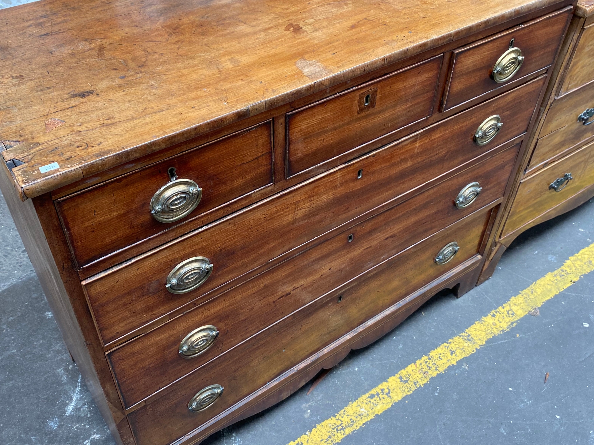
(1) Find the distance between the drawer front at (301, 214) and the camera. Answer in cm. Round it.
Solution: 124
